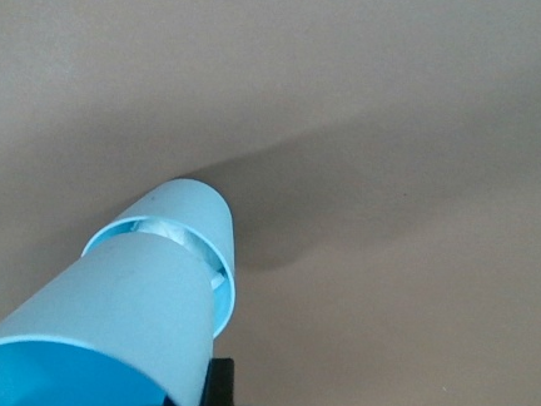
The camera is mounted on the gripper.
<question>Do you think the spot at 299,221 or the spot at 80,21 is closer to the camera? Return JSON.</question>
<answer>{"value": "spot at 80,21"}</answer>
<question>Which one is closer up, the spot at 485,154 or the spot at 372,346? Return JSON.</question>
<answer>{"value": "spot at 485,154"}</answer>
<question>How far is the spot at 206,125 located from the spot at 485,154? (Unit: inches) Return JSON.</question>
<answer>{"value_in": 6.2}</answer>
